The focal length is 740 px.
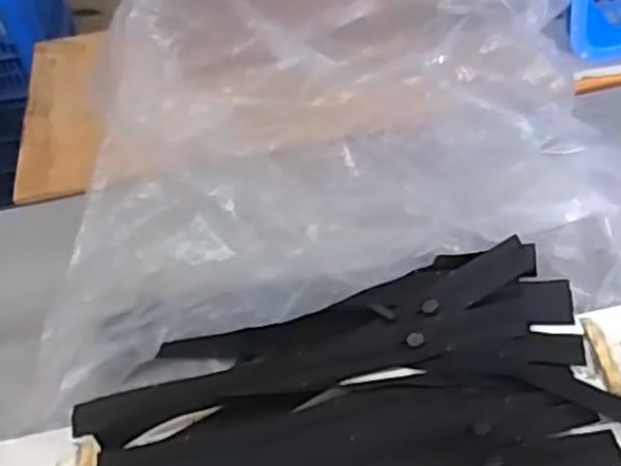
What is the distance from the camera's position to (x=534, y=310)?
1.952 feet

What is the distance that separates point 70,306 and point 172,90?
0.697 feet

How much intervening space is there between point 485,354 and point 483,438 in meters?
0.072

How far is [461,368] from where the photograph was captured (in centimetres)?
56.5

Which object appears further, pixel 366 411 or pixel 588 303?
pixel 588 303

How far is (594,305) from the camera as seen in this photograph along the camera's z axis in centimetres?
61.3

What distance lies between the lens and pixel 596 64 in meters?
0.802

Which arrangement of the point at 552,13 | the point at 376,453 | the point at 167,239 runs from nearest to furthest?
the point at 376,453
the point at 167,239
the point at 552,13

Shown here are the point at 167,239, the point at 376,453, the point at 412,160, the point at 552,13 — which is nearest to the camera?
the point at 376,453

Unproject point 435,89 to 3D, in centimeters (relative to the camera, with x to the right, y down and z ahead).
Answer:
(9.9, -11.3, 57.1)

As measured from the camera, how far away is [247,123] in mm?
640

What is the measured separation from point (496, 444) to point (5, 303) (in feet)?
1.443

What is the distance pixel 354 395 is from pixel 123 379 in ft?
0.600

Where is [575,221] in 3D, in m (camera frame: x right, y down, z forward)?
(0.224, -0.010, 0.618)

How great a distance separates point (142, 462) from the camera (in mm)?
552

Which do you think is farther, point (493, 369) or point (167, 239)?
point (167, 239)

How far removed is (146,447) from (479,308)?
0.897ft

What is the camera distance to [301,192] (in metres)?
0.655

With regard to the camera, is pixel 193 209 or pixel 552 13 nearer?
pixel 193 209

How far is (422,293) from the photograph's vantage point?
60.2 cm

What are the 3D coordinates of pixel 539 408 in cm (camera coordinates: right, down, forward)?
(16.4, 12.4, 53.4)

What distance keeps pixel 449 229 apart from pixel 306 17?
298mm

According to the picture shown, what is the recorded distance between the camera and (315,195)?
2.144 ft
